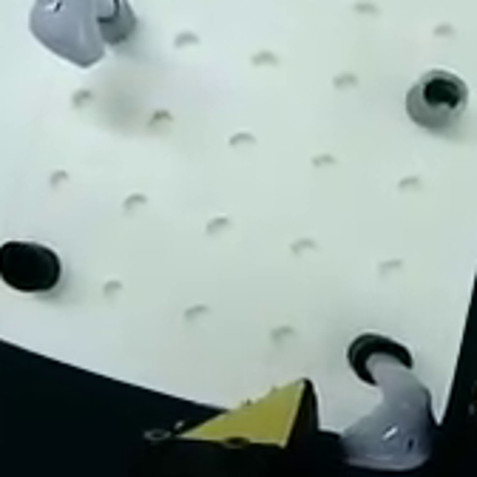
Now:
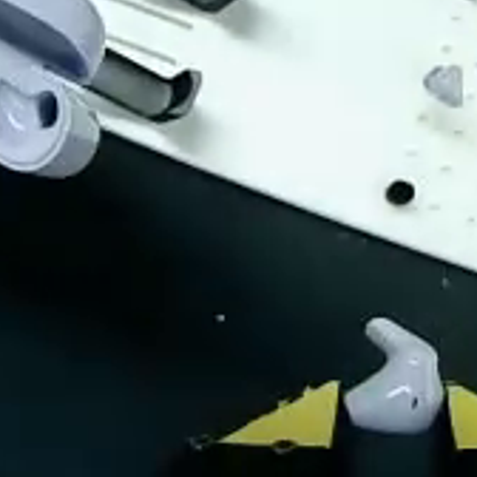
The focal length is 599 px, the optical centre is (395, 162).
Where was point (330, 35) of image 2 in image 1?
out of view
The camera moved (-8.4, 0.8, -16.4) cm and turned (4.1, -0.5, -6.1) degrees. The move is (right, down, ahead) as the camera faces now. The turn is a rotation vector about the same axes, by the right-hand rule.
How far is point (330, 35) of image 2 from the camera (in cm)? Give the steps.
Match in image 1: out of view, so can't triangulate
Estimated depth ~ 29.1 cm
